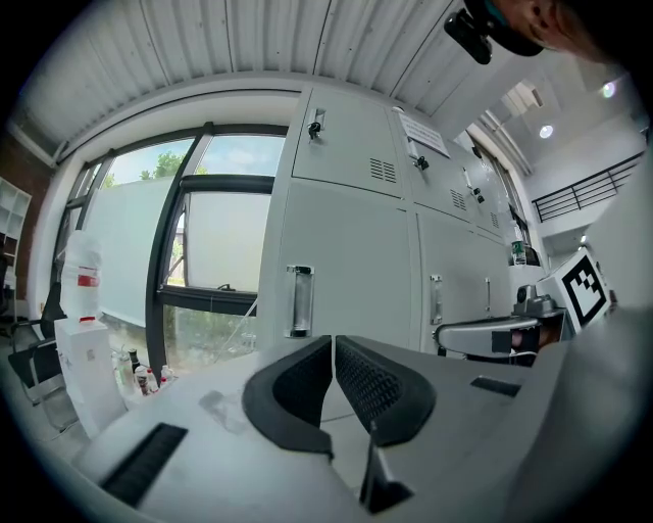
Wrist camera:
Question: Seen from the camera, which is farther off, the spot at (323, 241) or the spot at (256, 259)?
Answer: The spot at (256, 259).

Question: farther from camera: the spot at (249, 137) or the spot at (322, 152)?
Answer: The spot at (249, 137).

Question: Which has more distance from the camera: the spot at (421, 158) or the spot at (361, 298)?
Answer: The spot at (421, 158).

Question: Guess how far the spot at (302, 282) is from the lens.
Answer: 9.2 inches.

